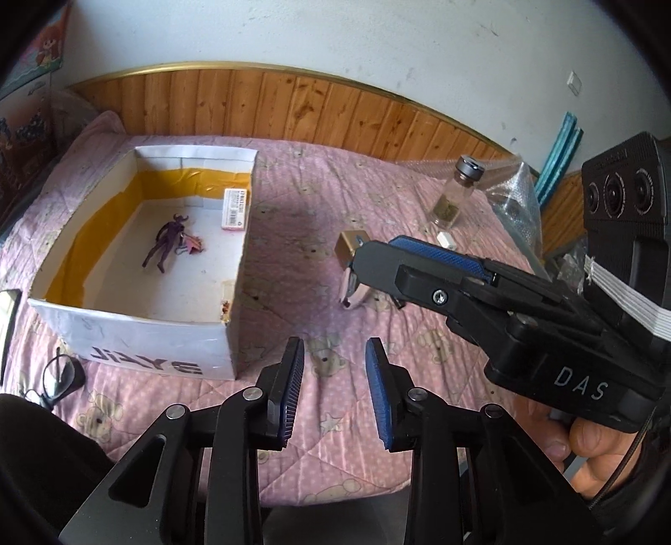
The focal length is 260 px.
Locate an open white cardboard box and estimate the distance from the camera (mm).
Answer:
[139,336], 164 mm

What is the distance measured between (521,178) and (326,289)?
95.5cm

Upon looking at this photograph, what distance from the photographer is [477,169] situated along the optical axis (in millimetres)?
475

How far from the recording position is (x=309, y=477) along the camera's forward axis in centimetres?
20.7

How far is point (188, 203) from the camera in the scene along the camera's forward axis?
0.40m

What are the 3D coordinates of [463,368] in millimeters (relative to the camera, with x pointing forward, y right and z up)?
(344, 201, -138)

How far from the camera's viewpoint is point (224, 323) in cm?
16.9

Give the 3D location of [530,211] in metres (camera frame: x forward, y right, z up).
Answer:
(0.801, 0.804, 0.272)

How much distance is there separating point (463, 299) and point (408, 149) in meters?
0.83

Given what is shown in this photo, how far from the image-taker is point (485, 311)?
65 millimetres

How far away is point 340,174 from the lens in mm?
629

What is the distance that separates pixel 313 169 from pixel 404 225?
0.27 metres

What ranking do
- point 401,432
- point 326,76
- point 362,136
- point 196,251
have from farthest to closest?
point 362,136 > point 326,76 > point 196,251 > point 401,432

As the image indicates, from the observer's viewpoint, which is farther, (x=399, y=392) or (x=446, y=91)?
(x=446, y=91)

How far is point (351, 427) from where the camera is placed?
254 mm

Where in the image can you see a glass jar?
[451, 197]

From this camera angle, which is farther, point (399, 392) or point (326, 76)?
point (326, 76)

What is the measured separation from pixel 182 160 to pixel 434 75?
0.72m

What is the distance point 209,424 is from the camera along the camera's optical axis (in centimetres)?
6.7
